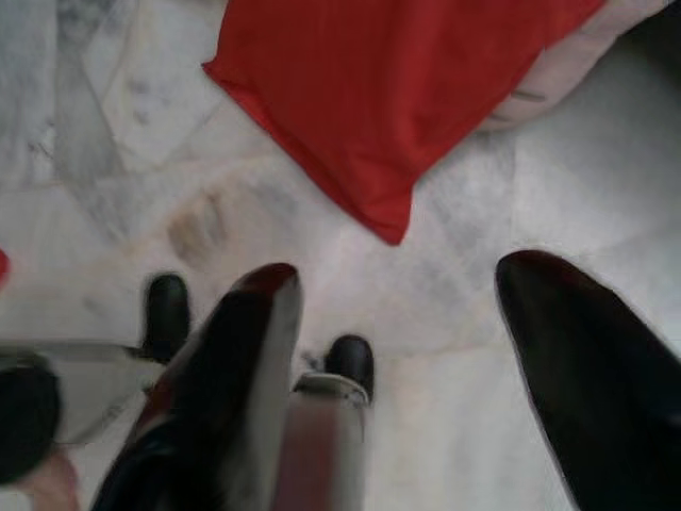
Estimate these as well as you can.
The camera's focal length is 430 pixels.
**From where the camera stands, is the surface at [492, 164] or the surface at [403, 55] closer?**
the surface at [403, 55]

**How much distance separates the camera from the surface at [436, 174]?**
approximately 61.8 centimeters

**Let me know the depth of the surface at [664, 313].**
approximately 58.3 centimeters

**From where this photo was taken, how far away is the surface at [106, 232]?**
approximately 68.4 centimeters

**Depth to the surface at [38, 244], please.**
approximately 69.8 centimeters

